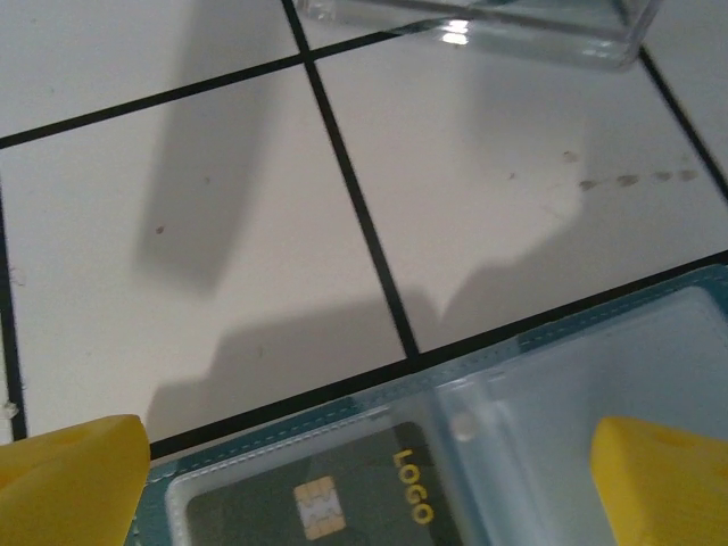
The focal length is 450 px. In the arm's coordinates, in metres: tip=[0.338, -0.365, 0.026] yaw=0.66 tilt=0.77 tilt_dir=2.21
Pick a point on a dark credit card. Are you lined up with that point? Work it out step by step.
Dark credit card: at (341, 502)
Spot straight below the gripper: (367, 437)
Offset right in the image ≈ -0.005 m
Offset up in the image ≈ -0.014 m
Image right, in the arm's axes = (cos(yaw), sin(yaw)) = (cos(0.66), sin(0.66)) = (0.790, 0.613)
Image up, in the arm's axes = (-sin(yaw), cos(yaw)) = (-0.613, 0.790)
Move = offset right · image right + offset up · image up = -0.005 · (0.790, 0.613) + (-0.014) · (-0.613, 0.790) = (0.005, -0.014) m
New position = tip + move = (0.338, -0.365) + (0.005, -0.014) = (0.343, -0.379) m
Distance to move = √(0.005² + (-0.014)²) = 0.015 m
Lined up (within 0.02 m)? 0.015 < 0.02, so yes
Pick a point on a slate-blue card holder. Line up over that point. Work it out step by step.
Slate-blue card holder: at (568, 381)
Spot straight below the gripper: (367, 437)
Offset right in the image ≈ 0.050 m
Offset up in the image ≈ 0.013 m
Image right, in the arm's axes = (cos(yaw), sin(yaw)) = (cos(0.66), sin(0.66)) = (0.790, 0.613)
Image up, in the arm's axes = (-sin(yaw), cos(yaw)) = (-0.613, 0.790)
Move = offset right · image right + offset up · image up = 0.050 · (0.790, 0.613) + 0.013 · (-0.613, 0.790) = (0.032, 0.041) m
New position = tip + move = (0.338, -0.365) + (0.032, 0.041) = (0.370, -0.324) m
Distance to move = √(0.032² + 0.041²) = 0.052 m
Lined up to begin with (within 0.02 m)? 0.052 ≥ 0.02, so no
